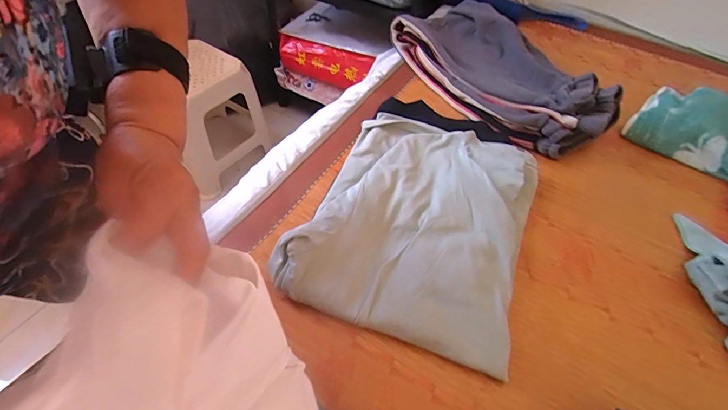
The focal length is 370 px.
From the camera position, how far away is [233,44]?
1.219 m

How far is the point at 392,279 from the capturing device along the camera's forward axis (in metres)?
0.449

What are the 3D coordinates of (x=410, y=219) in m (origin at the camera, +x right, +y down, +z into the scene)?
(0.060, 0.019, 0.486)

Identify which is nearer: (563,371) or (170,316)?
(170,316)

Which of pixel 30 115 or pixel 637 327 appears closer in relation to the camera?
pixel 30 115

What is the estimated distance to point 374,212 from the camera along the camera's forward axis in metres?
0.484

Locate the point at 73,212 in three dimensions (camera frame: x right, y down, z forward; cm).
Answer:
(-31.9, 0.8, 40.5)

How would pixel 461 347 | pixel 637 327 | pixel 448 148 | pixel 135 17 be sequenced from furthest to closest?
pixel 448 148, pixel 637 327, pixel 461 347, pixel 135 17

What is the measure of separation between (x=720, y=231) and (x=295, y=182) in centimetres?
61.3

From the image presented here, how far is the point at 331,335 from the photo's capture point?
419mm

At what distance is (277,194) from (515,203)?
0.334 m

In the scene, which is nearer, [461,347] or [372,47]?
[461,347]

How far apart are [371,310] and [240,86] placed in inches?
32.91

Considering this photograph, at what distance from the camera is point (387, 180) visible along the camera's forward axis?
51.2 cm

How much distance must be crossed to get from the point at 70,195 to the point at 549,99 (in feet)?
2.172

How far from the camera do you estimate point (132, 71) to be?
0.946ft

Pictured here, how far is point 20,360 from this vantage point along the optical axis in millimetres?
875

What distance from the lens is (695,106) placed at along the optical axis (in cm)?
62.3

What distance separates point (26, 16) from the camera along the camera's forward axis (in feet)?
0.613

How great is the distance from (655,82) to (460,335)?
0.684m

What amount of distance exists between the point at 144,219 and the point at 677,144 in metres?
0.767

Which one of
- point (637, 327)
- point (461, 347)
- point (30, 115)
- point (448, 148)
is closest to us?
point (30, 115)

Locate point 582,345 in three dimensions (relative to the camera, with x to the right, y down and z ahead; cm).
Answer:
(24.9, 16.0, 43.4)
